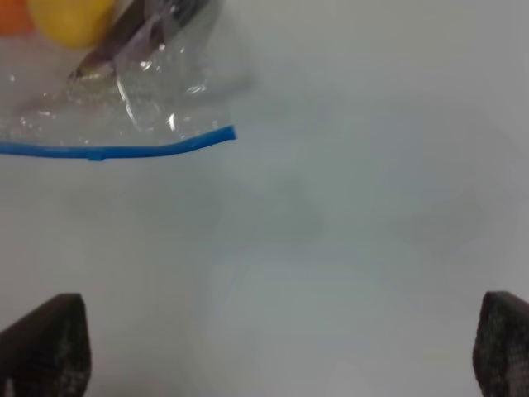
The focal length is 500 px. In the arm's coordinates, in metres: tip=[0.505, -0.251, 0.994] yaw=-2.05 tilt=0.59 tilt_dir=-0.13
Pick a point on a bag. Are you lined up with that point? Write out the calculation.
Bag: pixel (135, 97)
Spot straight below the gripper: (347, 297)
Gap right in the picture ≈ -0.175 m
Gap up in the picture ≈ 0.170 m
Picture right, in the arm's axes = (cos(yaw), sin(yaw)) = (cos(-2.05), sin(-2.05)) = (-0.461, -0.887)
Picture up, in the arm's axes = (-sin(yaw), cos(yaw)) = (0.887, -0.461)
Move = gap right × picture right + gap up × picture up = -0.175 × (-0.461, -0.887) + 0.170 × (0.887, -0.461) = (0.231, 0.077) m
Target = tip + move = (0.505, -0.251) + (0.231, 0.077) = (0.736, -0.174) m
Distance to move = √(0.231² + 0.077²) = 0.243 m
Lined up (within 0.02 m)? 0.243 ≥ 0.02, so no
